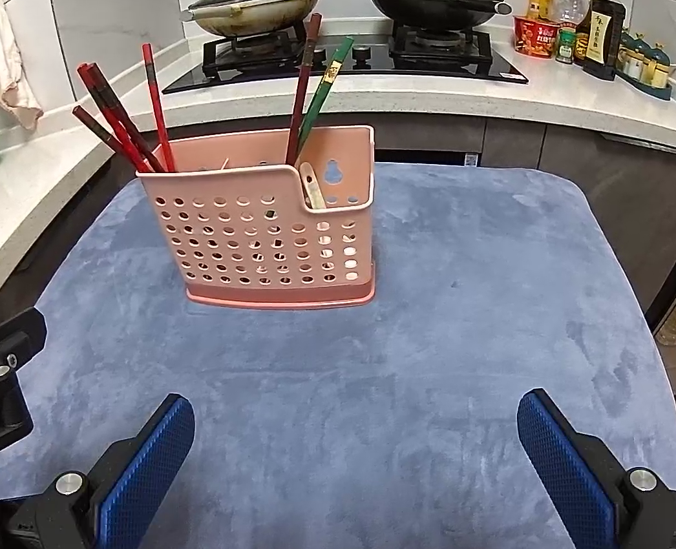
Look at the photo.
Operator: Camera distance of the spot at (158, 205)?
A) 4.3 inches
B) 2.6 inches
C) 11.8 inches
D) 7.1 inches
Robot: C
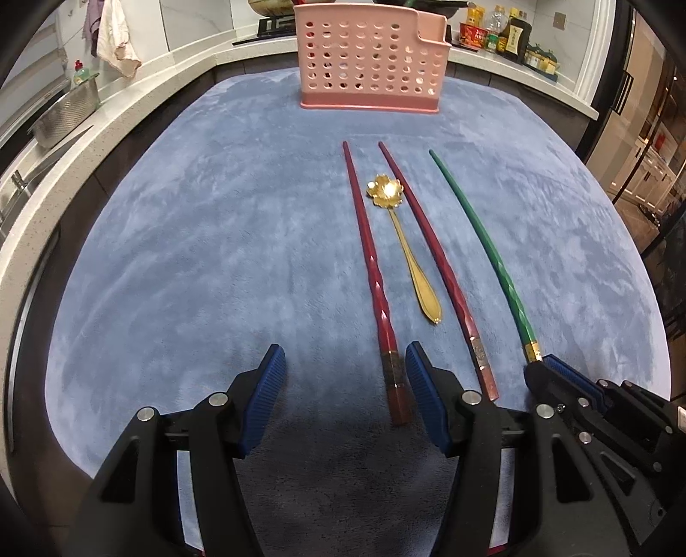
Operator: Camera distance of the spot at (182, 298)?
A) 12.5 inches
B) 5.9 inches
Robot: B
